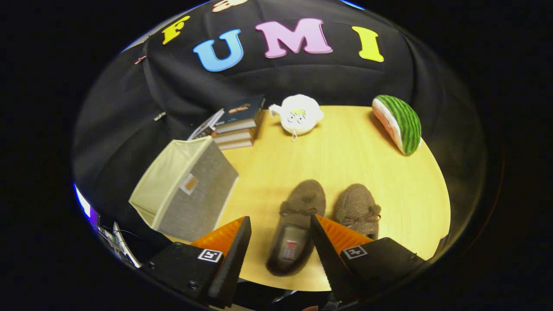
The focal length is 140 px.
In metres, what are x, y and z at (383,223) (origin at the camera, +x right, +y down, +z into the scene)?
(0.232, 0.160, 0.226)

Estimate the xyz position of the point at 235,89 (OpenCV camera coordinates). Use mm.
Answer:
(-268, -495, 719)

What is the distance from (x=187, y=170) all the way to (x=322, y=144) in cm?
39.3

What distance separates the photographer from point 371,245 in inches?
2.43

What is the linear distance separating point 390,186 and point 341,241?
0.31 m

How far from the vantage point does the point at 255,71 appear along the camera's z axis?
620 mm

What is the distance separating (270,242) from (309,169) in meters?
0.24

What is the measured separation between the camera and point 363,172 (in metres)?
0.34

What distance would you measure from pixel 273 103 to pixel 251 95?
0.469ft

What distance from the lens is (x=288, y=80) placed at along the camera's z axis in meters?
0.65

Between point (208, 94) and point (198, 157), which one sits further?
point (208, 94)

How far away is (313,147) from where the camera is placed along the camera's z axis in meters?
0.45

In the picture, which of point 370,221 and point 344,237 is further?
point 370,221

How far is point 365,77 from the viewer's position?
53.8 centimetres

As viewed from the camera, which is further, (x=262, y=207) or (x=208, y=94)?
(x=208, y=94)

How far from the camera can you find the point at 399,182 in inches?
11.05

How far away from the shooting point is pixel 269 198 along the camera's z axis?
0.35 m

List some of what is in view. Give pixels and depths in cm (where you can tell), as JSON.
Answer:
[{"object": "grey fabric storage box", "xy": [194, 194], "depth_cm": 25.2}, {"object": "watermelon-slice plush", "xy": [399, 123]}, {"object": "white plush toy", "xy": [298, 114], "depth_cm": 45.5}, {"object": "round wooden table", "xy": [345, 142], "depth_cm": 43.2}]
